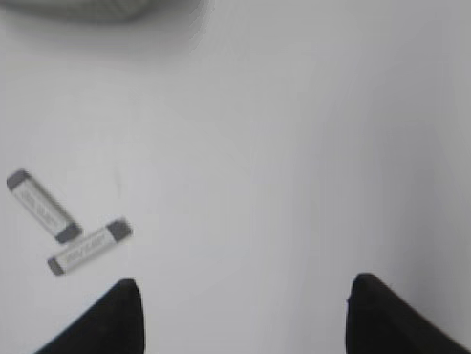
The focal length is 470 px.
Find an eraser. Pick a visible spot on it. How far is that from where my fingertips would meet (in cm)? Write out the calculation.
Where the fingertips would meet: pixel (247, 310), depth ≈ 12.1 cm
Eraser: pixel (26, 188), depth ≈ 33.8 cm
Forward = object depth - fingertip depth = 33.8 - 12.1 = 21.7 cm
Right of the fingertips ≈ -16.1 cm
Down from the fingertips ≈ -4.2 cm
Total distance = sqrt(forward^2 + right^2 + down^2) = sqrt(21.7^2 + (-16.1)^2 + (-4.2)^2) = 27.3 cm
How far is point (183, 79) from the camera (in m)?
0.345
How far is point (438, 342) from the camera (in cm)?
8.6
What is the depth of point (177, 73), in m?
0.345
